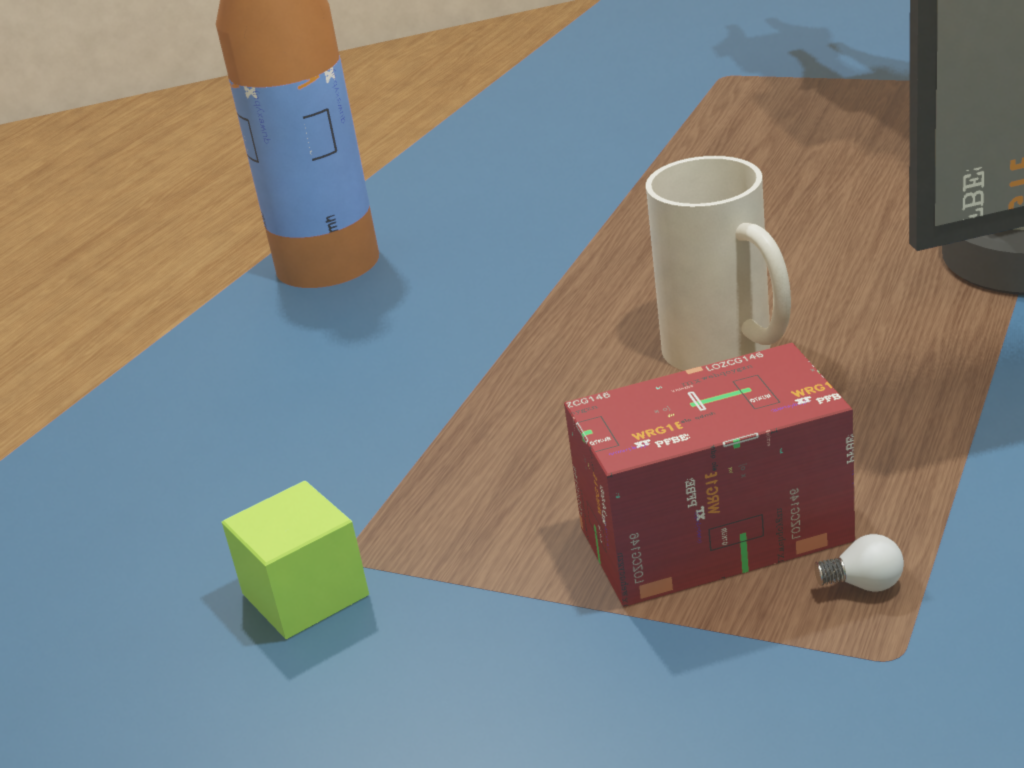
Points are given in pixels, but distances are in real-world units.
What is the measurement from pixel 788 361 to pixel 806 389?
0.03 m

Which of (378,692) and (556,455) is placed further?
(556,455)

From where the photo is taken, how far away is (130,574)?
2.697 ft

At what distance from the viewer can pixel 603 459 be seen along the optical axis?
2.339 ft

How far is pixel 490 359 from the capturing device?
96.2cm

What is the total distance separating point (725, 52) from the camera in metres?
1.36

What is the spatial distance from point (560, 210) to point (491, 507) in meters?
0.36

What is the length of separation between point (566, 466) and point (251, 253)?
2.57 metres

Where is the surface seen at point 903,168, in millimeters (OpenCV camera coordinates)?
(285, -157, 1113)

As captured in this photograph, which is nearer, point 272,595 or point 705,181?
point 272,595

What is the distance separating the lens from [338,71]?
1024 millimetres

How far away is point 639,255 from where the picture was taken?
41.47 inches

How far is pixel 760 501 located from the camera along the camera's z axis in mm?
734

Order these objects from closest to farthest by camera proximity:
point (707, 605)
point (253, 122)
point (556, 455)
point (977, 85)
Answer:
point (977, 85) < point (707, 605) < point (556, 455) < point (253, 122)

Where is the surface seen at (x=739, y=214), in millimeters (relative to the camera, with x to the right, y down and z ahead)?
(128, -95, 861)

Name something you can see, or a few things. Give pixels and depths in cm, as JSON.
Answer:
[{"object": "cube", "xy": [296, 558], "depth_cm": 74.2}, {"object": "box", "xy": [712, 472], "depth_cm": 71.8}]

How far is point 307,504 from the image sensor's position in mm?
770

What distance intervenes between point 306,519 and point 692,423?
19.6 centimetres
